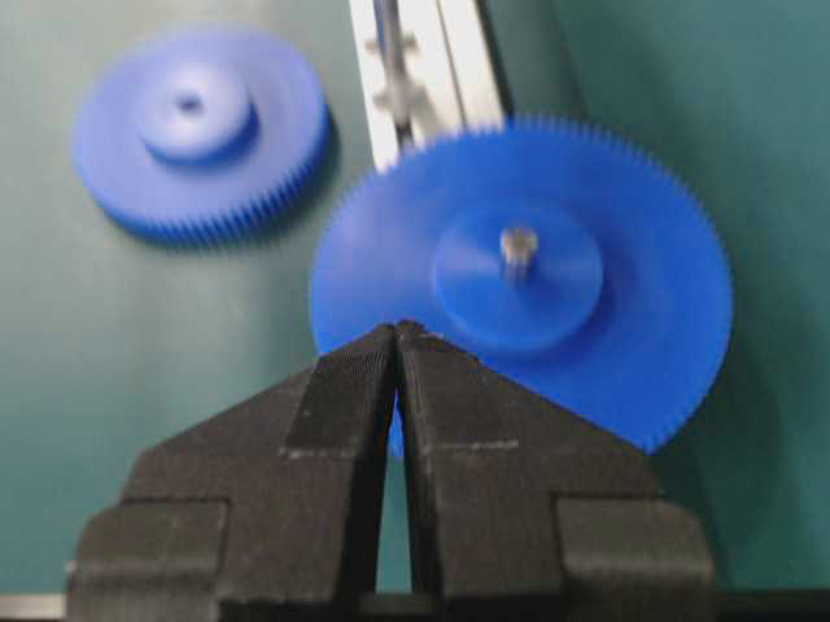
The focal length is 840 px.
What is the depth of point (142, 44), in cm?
44.3
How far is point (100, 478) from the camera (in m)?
0.33
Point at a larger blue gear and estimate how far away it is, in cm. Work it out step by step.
Pixel: (615, 327)
Edge pixels: (341, 205), (731, 324)
Size in the image = sqrt((731 - 341)^2 + (324 - 205)^2) = 408 px
Real size: about 14.7 cm
Distance = focal length * real size / size in the image = 840 * 14.7 / 408 = 30.3 cm
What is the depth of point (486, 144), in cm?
33.0
